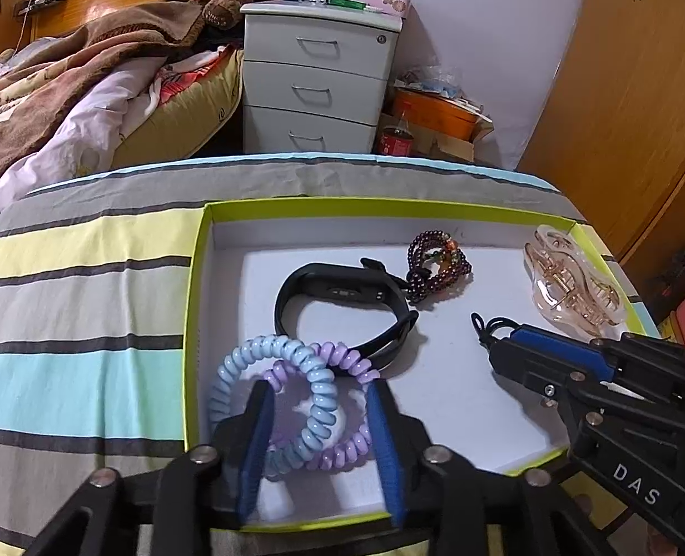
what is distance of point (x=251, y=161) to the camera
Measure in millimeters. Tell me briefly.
Point (x=251, y=161) sits 249mm from the camera.
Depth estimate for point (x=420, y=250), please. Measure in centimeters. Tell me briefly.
The z-distance from the camera to point (x=420, y=250) is 19.0cm.
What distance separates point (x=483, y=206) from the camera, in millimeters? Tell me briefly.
Point (x=483, y=206) is at a depth of 207mm.
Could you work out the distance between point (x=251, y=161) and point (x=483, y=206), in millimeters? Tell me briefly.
The vector from point (x=251, y=161) to point (x=483, y=206) has a length of 173mm.
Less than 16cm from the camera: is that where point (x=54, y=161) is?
Nope
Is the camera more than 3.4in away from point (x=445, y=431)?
Yep
